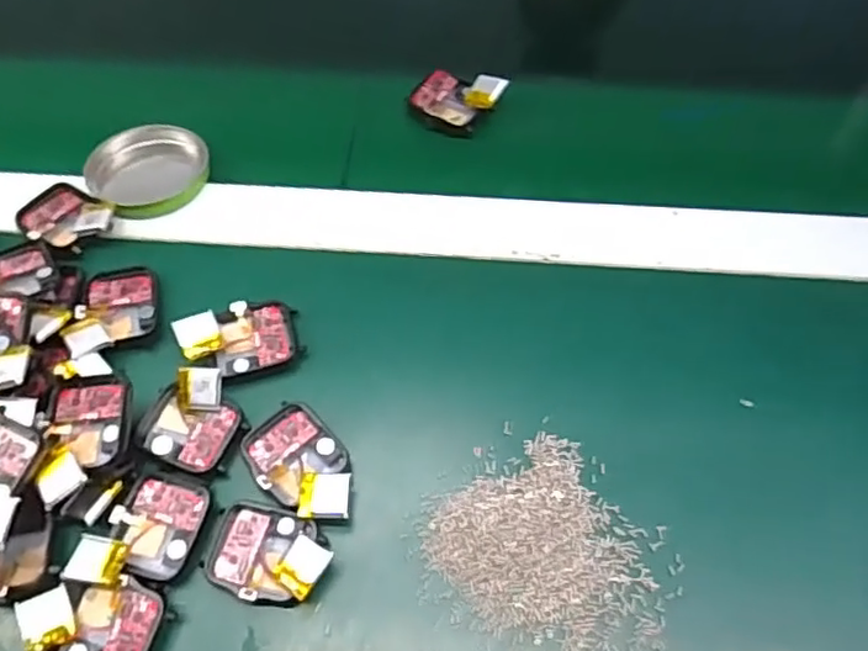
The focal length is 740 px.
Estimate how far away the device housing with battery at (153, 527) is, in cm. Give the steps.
Opposite edges: (180, 474), (134, 574)
Actual size: about 4.8 cm
Size in pixels = sqrt((180 - 134)^2 + (574 - 474)^2) = 110 px
Depth = focal length * actual size / size in pixels = 740 * 4.8 / 110 = 32.3 cm
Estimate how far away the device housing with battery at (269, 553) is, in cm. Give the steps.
Opposite edges: (216, 533), (324, 573)
Actual size: about 4.9 cm
Size in pixels = sqrt((324 - 216)^2 + (573 - 533)^2) = 115 px
Depth = focal length * actual size / size in pixels = 740 * 4.9 / 115 = 31.5 cm
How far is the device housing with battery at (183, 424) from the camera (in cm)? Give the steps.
Opposite edges: (147, 412), (226, 452)
Actual size: about 4.1 cm
Size in pixels = sqrt((226 - 147)^2 + (452 - 412)^2) = 89 px
Depth = focal length * actual size / size in pixels = 740 * 4.1 / 89 = 34.1 cm
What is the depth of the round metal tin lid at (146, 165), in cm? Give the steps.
Opposite edges: (82, 171), (209, 171)
Actual size: about 7.2 cm
Size in pixels = 209 - 82 = 127 px
Depth = focal length * actual size / size in pixels = 740 * 7.2 / 127 = 42.0 cm
